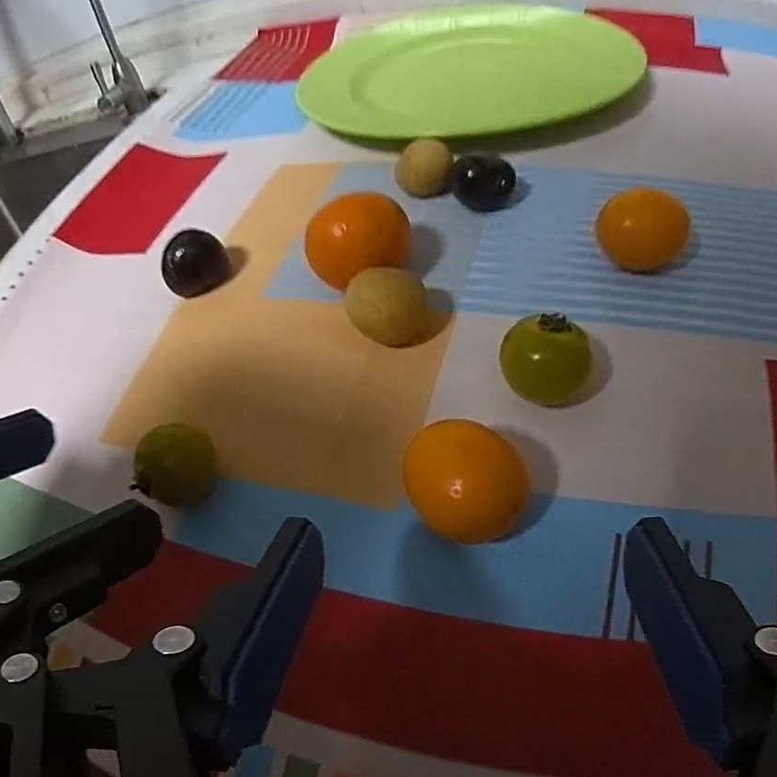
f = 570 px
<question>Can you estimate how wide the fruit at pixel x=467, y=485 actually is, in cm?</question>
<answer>My estimate is 3.4 cm.</answer>
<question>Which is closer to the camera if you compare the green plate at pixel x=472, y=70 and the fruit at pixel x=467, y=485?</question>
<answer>The fruit, it seems.</answer>
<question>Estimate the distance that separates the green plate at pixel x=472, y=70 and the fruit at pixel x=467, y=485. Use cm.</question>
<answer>I'd say 29.5 cm.</answer>
